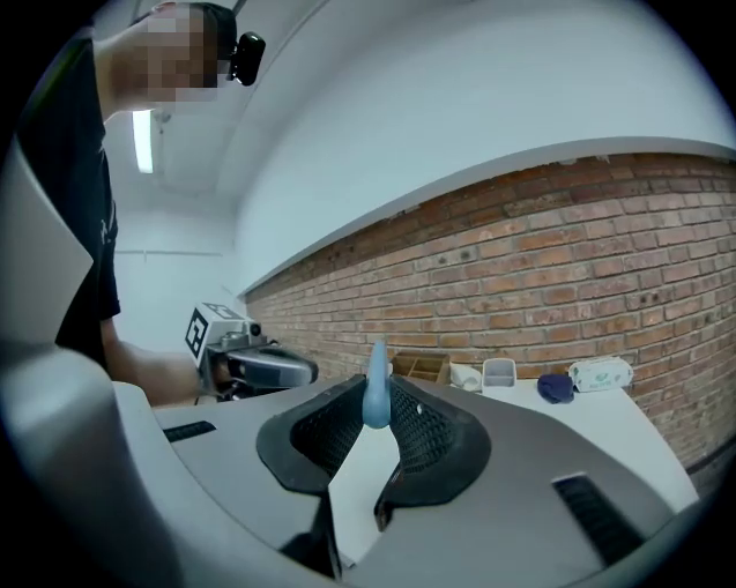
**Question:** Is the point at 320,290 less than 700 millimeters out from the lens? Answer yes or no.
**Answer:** No.

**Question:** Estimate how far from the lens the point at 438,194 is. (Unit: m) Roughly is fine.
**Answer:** About 0.53 meters.

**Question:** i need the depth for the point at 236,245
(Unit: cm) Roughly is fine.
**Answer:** About 242 centimeters.

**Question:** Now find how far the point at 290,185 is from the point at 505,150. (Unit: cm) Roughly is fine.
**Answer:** About 126 centimeters.

